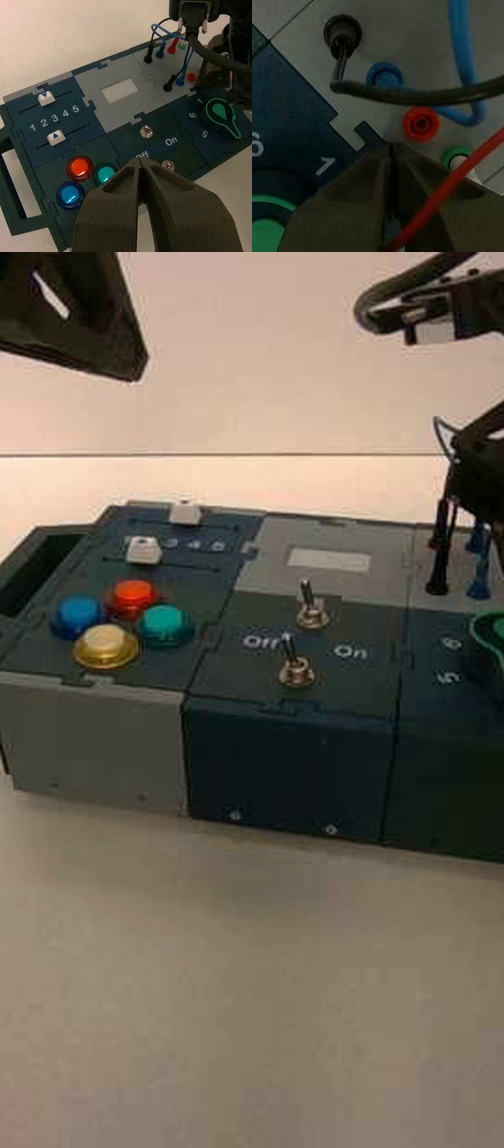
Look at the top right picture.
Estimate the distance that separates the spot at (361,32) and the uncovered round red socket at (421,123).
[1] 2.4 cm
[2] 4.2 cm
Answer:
[2]
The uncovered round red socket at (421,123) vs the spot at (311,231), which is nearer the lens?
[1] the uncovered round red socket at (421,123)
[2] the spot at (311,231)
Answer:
[2]
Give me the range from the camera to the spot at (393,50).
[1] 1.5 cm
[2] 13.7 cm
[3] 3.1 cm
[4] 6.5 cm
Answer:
[2]
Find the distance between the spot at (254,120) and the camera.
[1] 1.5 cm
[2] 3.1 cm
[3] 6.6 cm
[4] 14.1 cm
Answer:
[4]
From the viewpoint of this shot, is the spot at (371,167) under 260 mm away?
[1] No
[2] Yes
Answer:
[2]
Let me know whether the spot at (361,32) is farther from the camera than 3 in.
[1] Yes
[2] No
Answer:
[1]
